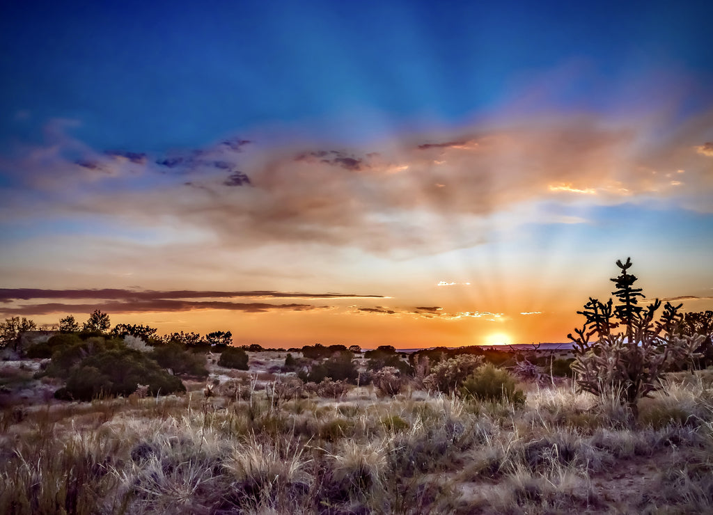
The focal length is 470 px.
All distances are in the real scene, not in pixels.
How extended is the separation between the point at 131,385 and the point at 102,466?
13.2 metres

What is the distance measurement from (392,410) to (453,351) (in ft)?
114

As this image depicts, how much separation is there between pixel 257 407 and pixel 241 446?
302 centimetres

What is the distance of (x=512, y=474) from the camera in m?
6.10

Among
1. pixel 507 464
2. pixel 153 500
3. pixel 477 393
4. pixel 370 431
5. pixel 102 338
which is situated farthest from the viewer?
pixel 102 338

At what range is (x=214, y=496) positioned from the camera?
586 centimetres

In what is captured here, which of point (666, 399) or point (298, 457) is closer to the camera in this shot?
point (298, 457)

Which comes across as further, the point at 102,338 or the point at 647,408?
the point at 102,338

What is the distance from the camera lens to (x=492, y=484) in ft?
20.6

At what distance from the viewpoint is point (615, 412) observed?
28.0 ft

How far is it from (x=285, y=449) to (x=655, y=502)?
4.74 metres

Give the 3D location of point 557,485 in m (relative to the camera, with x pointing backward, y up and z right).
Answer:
(-5.72, -2.76, 2.43)

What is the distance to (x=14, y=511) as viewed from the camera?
15.2 ft

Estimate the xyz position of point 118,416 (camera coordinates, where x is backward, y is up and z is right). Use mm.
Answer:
(-11133, -3744, -5596)

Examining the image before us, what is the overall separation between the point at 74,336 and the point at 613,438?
3406 cm

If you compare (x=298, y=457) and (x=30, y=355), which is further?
(x=30, y=355)

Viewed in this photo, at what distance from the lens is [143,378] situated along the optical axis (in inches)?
747

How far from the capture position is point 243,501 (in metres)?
5.71

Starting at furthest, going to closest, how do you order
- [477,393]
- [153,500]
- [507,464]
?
[477,393], [507,464], [153,500]

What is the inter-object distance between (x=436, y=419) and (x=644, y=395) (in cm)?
395

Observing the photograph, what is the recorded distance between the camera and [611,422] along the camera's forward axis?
834 centimetres

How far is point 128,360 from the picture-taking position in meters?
19.4

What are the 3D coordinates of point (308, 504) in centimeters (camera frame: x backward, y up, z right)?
(-554, -289, -56)
